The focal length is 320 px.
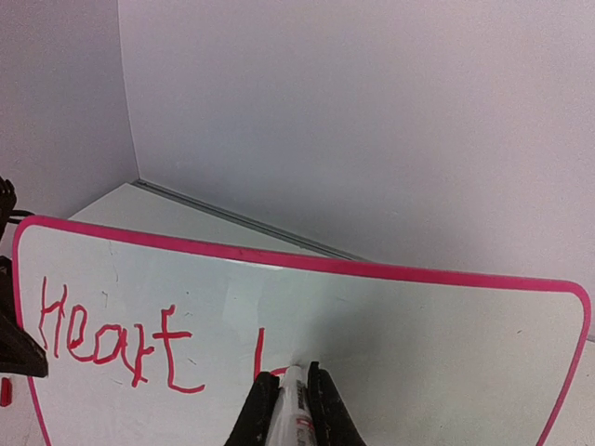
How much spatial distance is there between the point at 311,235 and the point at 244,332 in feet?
1.526

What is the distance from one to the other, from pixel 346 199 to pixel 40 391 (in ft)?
1.577

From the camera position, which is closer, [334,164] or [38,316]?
[38,316]

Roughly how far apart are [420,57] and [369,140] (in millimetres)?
145

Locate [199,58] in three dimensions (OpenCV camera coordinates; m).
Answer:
(-0.164, -0.297, 0.508)

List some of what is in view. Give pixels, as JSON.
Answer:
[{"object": "marker", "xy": [289, 404]}]

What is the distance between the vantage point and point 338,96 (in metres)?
0.436

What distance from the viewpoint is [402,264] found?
532mm

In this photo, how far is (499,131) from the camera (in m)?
0.348

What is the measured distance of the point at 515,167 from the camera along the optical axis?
359 mm

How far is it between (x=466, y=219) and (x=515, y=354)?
1.160 feet

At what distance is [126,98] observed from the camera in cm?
65.1

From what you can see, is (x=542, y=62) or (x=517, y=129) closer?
(x=542, y=62)

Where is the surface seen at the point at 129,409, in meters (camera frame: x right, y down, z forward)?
(-0.093, 0.108, 0.148)

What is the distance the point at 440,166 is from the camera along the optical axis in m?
0.417

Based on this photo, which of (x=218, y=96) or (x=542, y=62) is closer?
(x=542, y=62)

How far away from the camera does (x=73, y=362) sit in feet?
0.493

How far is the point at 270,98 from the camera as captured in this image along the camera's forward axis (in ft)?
1.608
